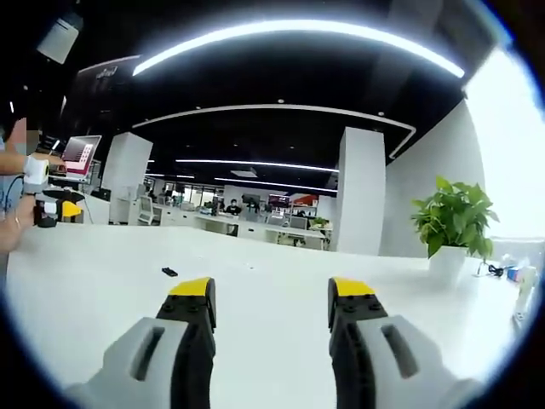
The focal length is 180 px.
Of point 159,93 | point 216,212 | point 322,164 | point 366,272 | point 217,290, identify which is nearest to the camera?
point 217,290

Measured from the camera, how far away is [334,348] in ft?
0.202

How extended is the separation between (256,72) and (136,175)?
3973 mm

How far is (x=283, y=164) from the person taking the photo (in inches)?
178.37

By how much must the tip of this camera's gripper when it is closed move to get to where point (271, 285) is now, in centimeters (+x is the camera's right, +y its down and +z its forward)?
(-1.3, 14.1, 27.4)

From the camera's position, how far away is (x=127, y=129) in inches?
131.98

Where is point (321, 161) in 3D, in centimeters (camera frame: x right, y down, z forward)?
(121.8, -102.9, 421.3)

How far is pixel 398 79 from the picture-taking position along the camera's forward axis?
51.73 inches

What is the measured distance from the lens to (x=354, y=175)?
249.1 cm

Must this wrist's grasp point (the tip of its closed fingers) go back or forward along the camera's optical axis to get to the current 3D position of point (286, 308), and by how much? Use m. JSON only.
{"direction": "forward", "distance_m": 0.158}

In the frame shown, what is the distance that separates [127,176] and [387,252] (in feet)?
19.870

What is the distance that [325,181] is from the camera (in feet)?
14.652

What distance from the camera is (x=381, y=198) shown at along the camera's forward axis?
2.352 meters

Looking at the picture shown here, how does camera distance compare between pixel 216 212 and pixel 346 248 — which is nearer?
pixel 346 248

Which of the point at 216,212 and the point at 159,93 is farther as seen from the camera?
the point at 216,212

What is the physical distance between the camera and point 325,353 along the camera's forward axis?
0.524 ft

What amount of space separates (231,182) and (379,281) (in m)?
4.487

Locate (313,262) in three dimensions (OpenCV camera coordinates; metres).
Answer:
(0.168, 0.237, 0.677)

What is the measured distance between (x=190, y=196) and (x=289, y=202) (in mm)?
2654

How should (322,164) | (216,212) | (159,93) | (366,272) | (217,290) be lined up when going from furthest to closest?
(322,164) → (216,212) → (159,93) → (366,272) → (217,290)

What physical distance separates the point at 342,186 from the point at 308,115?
125.7cm

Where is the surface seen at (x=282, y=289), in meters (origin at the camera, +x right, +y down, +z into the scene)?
(0.024, 0.197, 0.379)

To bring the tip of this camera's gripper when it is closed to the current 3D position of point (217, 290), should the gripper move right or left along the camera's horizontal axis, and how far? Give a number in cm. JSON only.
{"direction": "left", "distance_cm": 12.0}

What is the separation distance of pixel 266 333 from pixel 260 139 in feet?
12.543

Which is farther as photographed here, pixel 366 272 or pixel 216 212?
pixel 216 212

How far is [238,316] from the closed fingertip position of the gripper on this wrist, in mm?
177

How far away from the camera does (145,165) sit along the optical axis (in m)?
3.962
